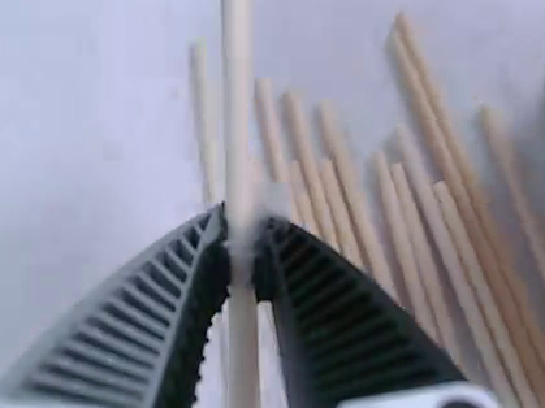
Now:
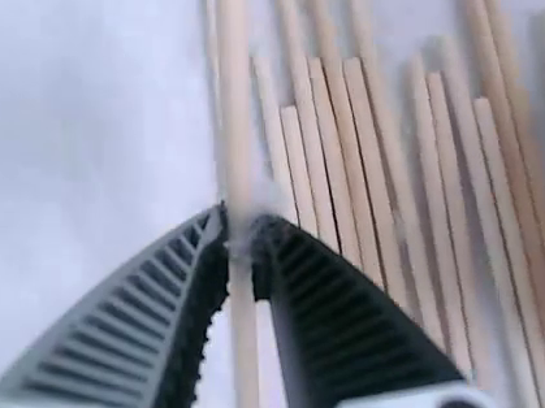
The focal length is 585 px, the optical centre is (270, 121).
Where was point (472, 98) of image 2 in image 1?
[432, 183]
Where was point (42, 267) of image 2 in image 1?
hidden
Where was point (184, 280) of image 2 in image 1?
on the gripper
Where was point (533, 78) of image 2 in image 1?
[482, 163]
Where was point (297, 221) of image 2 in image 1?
hidden
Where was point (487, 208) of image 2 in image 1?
[460, 282]
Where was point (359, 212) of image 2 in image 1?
hidden
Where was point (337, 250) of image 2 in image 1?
hidden
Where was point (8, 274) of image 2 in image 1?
hidden
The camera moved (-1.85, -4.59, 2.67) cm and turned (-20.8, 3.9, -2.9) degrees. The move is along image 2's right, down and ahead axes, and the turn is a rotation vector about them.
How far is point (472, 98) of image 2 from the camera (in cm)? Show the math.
Match in image 1: (432, 183)
Lens distortion: small
With the camera's turn undone = (432, 183) rotated by (20.8, -3.9, 2.9) degrees = (395, -25)
Parallax in y = -25 - 98 = -123 px
Pixels from centre = -25 - 121 = -146 px
Depth = (focal length * move down - pixels from centre * move ahead) / parallax = (585 * (-4.59) - (-146) * 2.67) / (-123) = (-2685.15 - (-389.82)) / (-123) = -2295.33 / (-123) = 18.7 cm
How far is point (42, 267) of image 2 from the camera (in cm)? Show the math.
Match in image 1: hidden, so can't triangulate
Depth by eye ~ 19.9 cm
